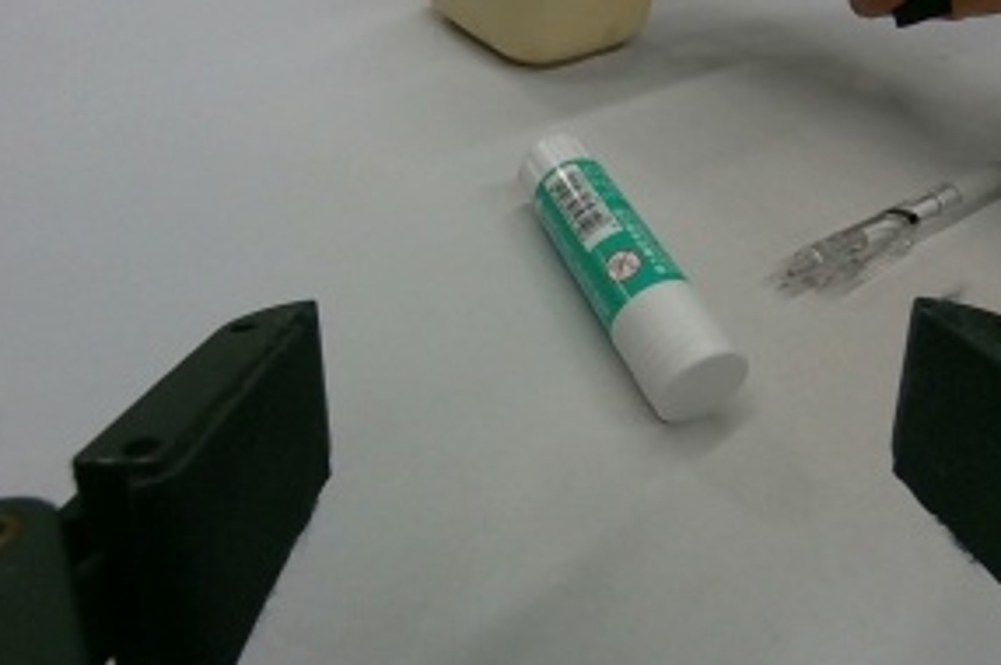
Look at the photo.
Can I get the width of the glue stick in mm? No need to be exact. Write numbers in words.

Twenty-three millimetres

closest to cam between the pen located at (838,260) and the glue stick?

The glue stick

